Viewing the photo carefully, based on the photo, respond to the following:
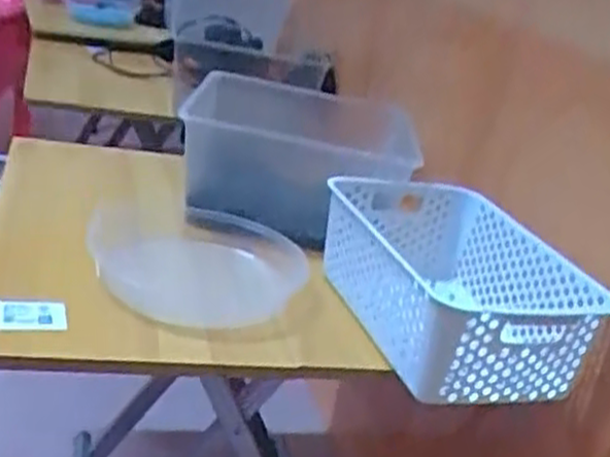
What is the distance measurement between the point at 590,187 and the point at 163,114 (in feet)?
2.875

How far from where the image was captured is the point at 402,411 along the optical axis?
1353 mm

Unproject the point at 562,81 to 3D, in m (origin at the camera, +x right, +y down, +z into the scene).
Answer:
(0.281, -0.161, 0.887)

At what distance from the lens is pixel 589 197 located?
0.911 metres

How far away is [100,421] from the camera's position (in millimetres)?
1244

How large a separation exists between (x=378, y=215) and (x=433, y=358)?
0.963 feet

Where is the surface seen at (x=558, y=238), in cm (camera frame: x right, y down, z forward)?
(30.3, 1.2, 96.8)

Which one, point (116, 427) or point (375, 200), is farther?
point (116, 427)

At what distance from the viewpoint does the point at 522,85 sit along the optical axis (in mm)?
905

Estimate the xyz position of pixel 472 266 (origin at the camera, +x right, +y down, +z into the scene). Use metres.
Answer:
(0.198, 0.044, 0.959)

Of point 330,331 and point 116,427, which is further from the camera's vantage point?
point 116,427

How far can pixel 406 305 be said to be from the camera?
0.762 m

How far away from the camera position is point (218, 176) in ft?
3.245

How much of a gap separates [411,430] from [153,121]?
76.3 centimetres

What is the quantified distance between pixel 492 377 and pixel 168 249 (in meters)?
0.408

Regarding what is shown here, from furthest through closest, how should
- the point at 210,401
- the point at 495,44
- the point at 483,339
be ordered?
1. the point at 210,401
2. the point at 495,44
3. the point at 483,339

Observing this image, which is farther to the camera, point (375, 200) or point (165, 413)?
point (165, 413)

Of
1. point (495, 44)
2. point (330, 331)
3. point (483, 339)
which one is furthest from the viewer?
point (495, 44)

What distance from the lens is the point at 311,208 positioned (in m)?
1.009

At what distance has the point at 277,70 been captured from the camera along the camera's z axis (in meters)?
1.513

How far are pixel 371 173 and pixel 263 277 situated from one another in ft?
0.595

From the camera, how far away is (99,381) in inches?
46.85

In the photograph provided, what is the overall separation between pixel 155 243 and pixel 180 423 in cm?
43.0
